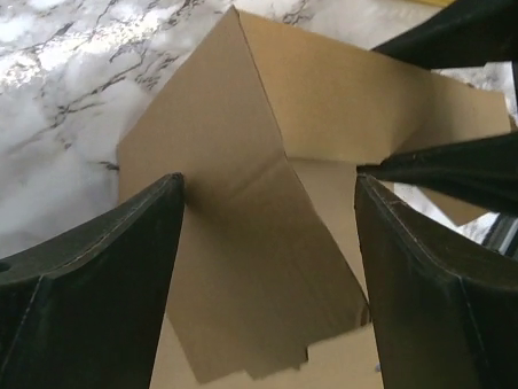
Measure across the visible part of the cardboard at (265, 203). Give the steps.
Actual size ≈ 16.1 cm
Edge pixels: (161, 347), (375, 53)
Apparent size = √((375 − 161)² + (347 − 53)²) = 364 px
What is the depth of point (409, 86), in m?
0.217
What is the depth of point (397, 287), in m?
0.096
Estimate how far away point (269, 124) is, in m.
0.139
